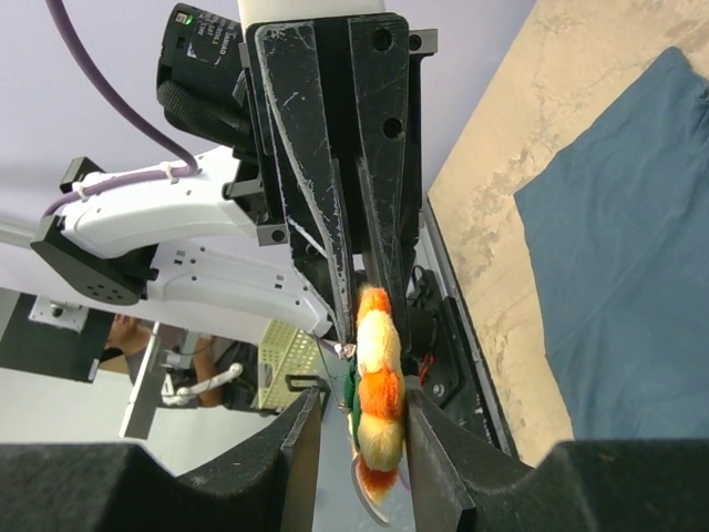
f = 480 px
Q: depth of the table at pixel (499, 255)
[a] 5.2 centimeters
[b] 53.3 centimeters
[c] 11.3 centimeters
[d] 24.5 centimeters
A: [b] 53.3 centimeters
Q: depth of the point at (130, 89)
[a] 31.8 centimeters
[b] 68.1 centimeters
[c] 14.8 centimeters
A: [b] 68.1 centimeters
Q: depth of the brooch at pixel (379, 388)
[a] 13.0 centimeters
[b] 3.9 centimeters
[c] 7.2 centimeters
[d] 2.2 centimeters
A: [a] 13.0 centimeters
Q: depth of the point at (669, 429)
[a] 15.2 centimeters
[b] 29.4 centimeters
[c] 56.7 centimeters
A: [b] 29.4 centimeters
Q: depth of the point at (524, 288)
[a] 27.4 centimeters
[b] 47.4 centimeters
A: [b] 47.4 centimeters
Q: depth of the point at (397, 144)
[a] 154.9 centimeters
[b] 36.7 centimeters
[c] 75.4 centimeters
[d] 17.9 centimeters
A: [d] 17.9 centimeters
